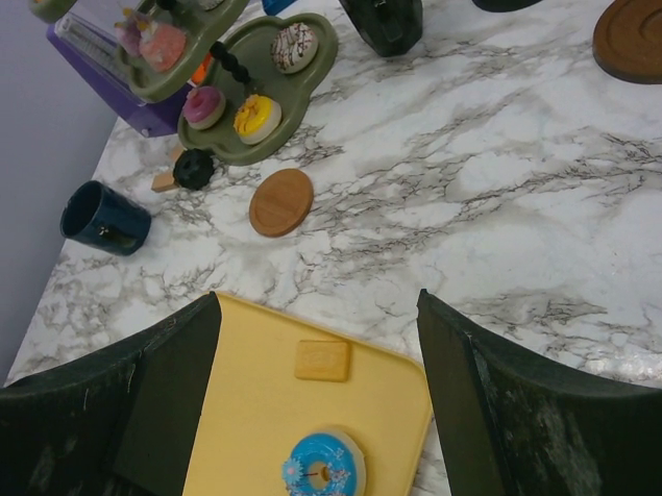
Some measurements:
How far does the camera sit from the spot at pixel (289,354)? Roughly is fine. 41 cm.
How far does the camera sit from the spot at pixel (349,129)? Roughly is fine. 49 cm.
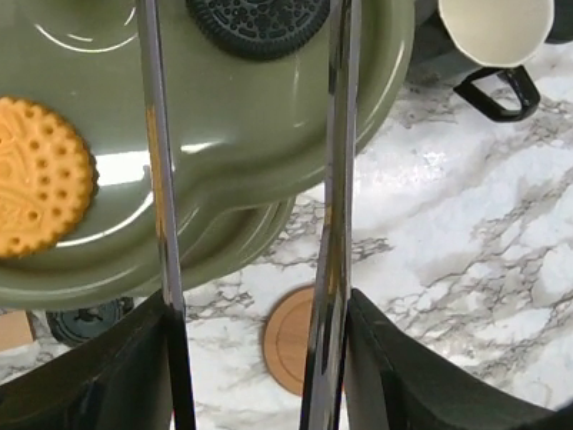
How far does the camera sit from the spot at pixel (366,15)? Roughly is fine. 18 cm.
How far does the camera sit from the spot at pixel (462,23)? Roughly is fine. 36 cm.
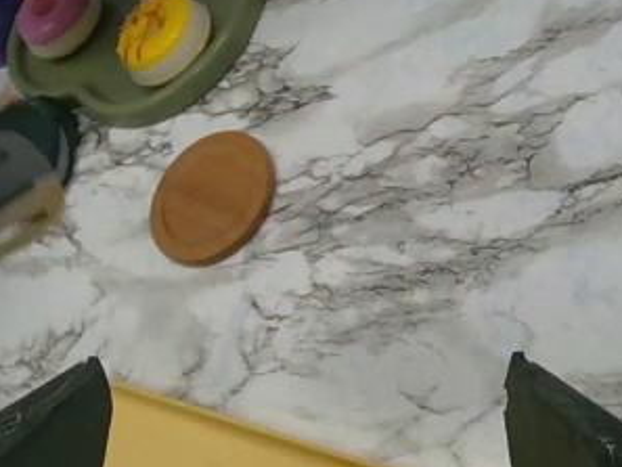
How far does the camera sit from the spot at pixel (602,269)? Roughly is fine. 37 cm.
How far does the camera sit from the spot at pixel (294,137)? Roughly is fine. 51 cm.
